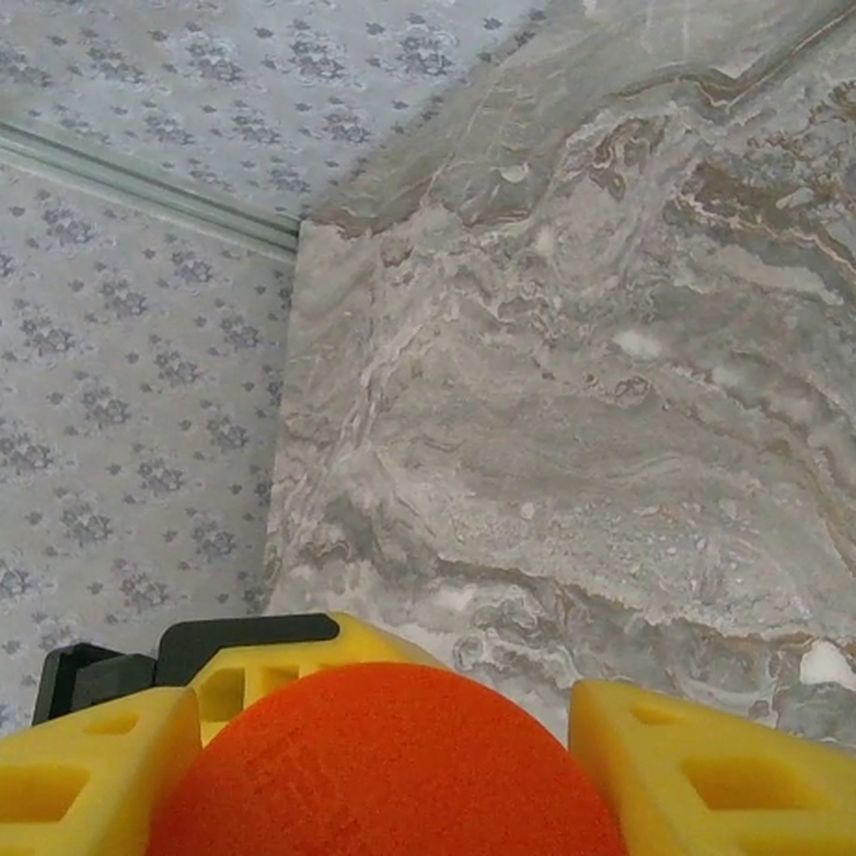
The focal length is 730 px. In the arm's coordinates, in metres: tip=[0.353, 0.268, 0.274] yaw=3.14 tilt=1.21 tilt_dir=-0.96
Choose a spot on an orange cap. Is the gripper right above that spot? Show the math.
Orange cap: pixel (383, 790)
Where the gripper would land: (383, 721)
Offset right in the image ≈ 0.016 m
Offset up in the image ≈ -0.008 m
Image right, in the arm's axes = (cos(yaw), sin(yaw)) = (cos(3.14), sin(3.14)) = (-1.000, 0.002)
Image up, in the arm's axes = (-sin(yaw), cos(yaw)) = (-0.002, -1.000)
Move = offset right × image right + offset up × image up = 0.016 × (-1.000, 0.002) + (-0.008) × (-0.002, -1.000) = (-0.016, 0.008) m
New position = tip + move = (0.353, 0.268) + (-0.016, 0.008) = (0.337, 0.276) m
Length of the move = √((-0.016)² + 0.008²) = 0.018 m
Lined up (within 0.02 m)? 0.018 < 0.02, so yes
